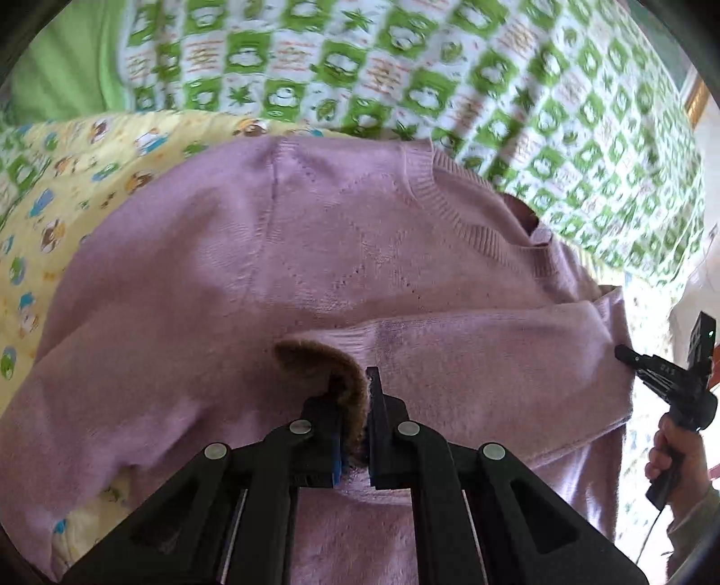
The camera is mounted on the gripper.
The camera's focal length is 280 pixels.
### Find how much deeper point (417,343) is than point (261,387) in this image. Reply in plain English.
About 3.7 cm further away.

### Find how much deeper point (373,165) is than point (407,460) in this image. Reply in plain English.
About 10.8 cm further away.

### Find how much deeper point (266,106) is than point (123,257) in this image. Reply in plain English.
About 7.5 cm further away.

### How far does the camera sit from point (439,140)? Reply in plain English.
20.7 cm.

